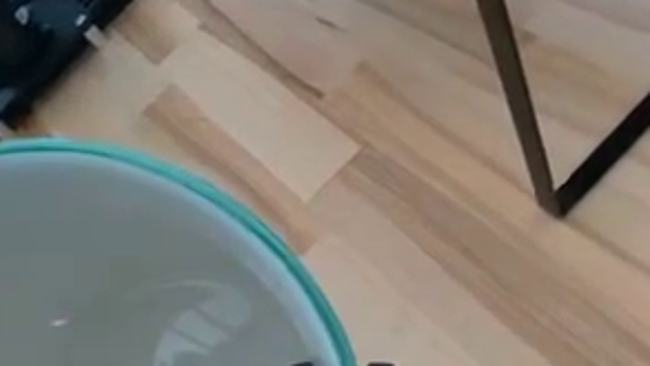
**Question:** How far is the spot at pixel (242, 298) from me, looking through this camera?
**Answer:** 112 mm

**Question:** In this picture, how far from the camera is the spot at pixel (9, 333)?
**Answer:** 112 mm

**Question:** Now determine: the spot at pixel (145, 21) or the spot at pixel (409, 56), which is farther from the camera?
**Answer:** The spot at pixel (145, 21)

